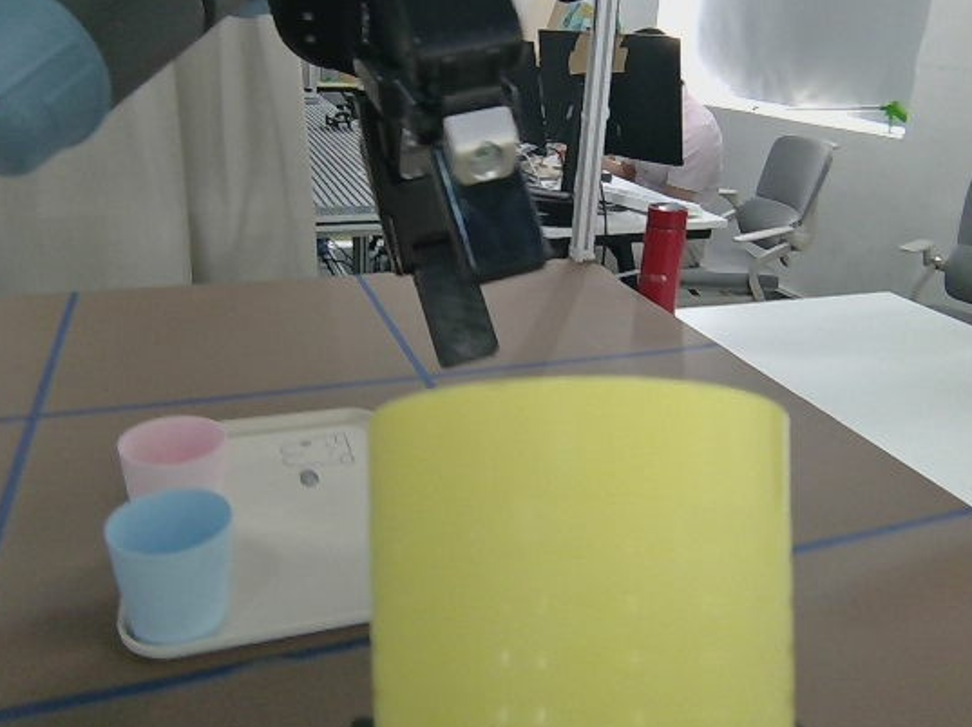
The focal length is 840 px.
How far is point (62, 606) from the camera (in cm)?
57.5
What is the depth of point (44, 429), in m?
0.807
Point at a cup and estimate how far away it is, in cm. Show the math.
Pixel: (167, 538)
Edges: (168, 490), (168, 642)
Apparent size = 642 − 490 = 152 px
True size ≈ 9.5 cm
Distance = focal length × true size ÷ apparent size = 840 × 9.5 ÷ 152 = 52.5 cm
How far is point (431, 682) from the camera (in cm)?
11.7
